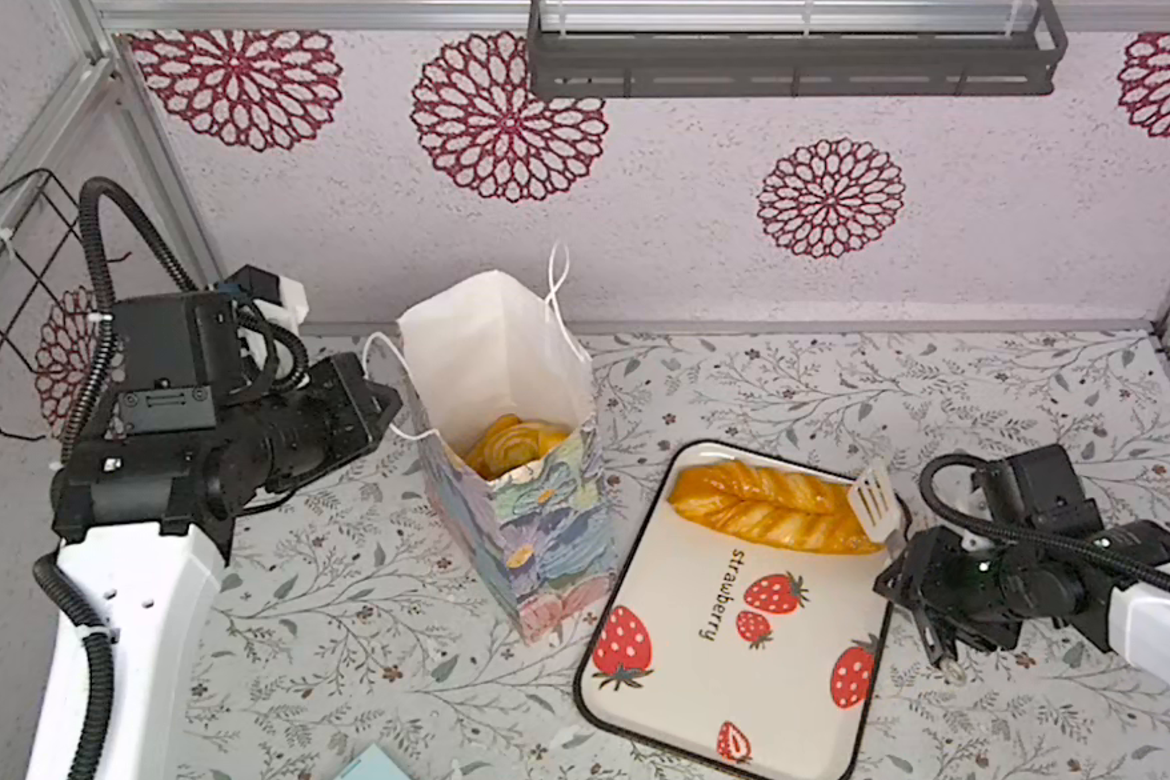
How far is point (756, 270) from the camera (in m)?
1.233
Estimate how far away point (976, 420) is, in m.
1.155
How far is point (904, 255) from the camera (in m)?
1.214
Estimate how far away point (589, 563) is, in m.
0.941
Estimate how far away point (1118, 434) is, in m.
1.140
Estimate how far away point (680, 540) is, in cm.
103.6
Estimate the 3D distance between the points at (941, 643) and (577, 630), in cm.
36.4
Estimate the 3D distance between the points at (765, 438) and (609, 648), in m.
0.318
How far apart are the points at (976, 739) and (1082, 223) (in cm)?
62.7
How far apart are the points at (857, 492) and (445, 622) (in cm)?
42.7
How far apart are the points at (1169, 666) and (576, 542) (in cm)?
49.7
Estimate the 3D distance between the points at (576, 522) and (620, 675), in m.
0.171
